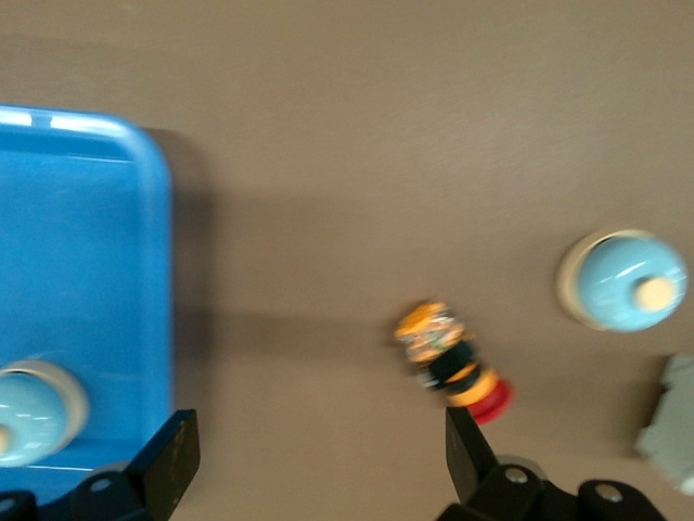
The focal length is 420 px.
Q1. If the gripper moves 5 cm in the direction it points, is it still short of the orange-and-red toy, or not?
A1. yes

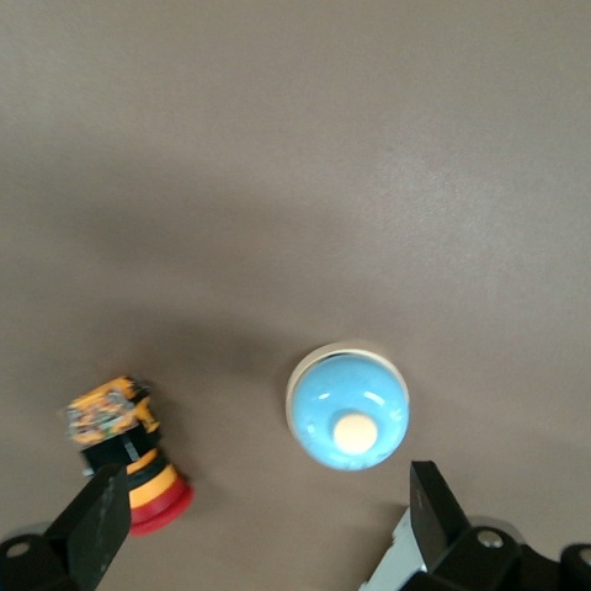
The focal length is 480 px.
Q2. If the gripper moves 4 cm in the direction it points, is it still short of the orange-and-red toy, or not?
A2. yes

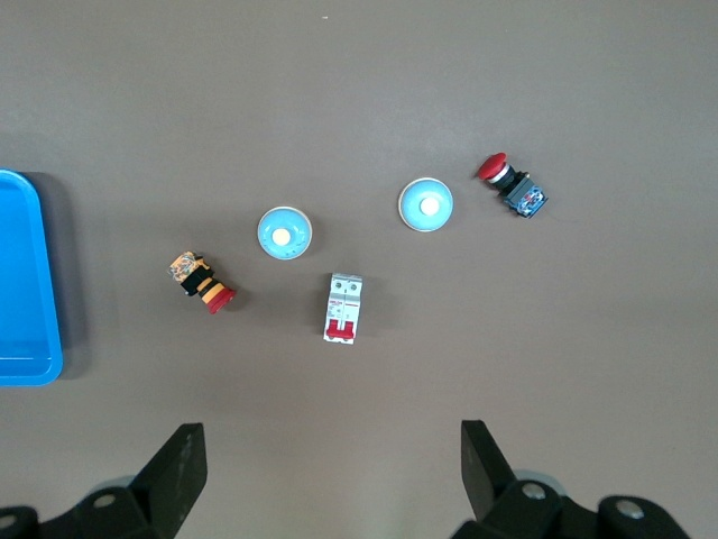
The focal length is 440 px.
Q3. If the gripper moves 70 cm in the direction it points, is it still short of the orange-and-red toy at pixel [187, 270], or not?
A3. no

